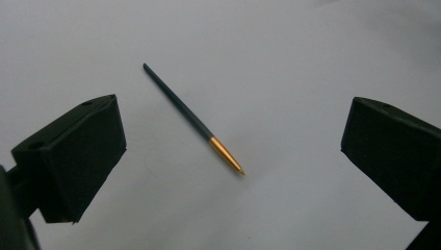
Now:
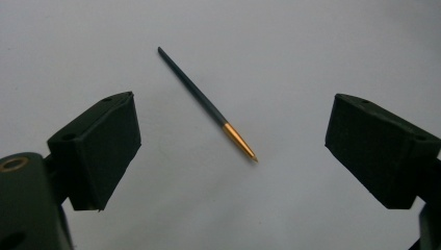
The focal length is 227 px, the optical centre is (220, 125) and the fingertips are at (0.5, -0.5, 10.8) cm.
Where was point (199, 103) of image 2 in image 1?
[184, 118]
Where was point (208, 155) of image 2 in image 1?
[195, 171]
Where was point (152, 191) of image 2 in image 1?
[137, 209]
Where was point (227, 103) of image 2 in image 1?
[213, 117]
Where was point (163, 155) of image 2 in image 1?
[149, 172]
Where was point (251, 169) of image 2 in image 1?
[240, 184]
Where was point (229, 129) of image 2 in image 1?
[215, 143]
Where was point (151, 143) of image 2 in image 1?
[136, 160]
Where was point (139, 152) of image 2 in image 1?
[124, 160]
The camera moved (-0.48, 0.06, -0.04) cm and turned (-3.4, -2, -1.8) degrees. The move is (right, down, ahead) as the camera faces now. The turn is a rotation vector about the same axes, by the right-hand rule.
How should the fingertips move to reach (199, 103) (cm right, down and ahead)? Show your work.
Match in image 1: (184, 118)
Lens distortion: small
Without the rotation = (184, 118) rotated by (3.4, 2, 1.8) degrees = (192, 104)
Disparity in x = 192 - 199 = -7 px, too small to triangulate
Depth ≈ 20.3 cm
Right of the camera = (x - centre x) × depth / focal length = (199 - 220) × 20.3 / 227 = -1.9 cm
Down from the camera = (y - centre y) × depth / focal length = (103 - 125) × 20.3 / 227 = -2.0 cm
From the fingertips = (right, down, depth) - fingertips = (-1.9, -2.0, 20.3) - (0.5, -0.5, 10.8) = (-2.4, -1.5, 9.5) cm
Between the fingers? no
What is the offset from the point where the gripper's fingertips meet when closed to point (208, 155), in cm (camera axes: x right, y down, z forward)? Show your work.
Match in image 1: (195, 171)
Lens distortion: small
Without the rotation = (195, 171) rotated by (3.4, 2, 1.8) degrees = (202, 156)
Disparity in x = 202 - 208 = -6 px, too small to triangulate
Depth ≈ 18.1 cm
Right of the camera = (x - centre x) × depth / focal length = (208 - 220) × 18.1 / 227 = -1.0 cm
Down from the camera = (y - centre y) × depth / focal length = (155 - 125) × 18.1 / 227 = 2.4 cm
From the fingertips = (right, down, depth) - fingertips = (-1.0, 2.4, 18.1) - (0.5, -0.5, 10.8) = (-1.5, 2.9, 7.3) cm
Between the fingers? no
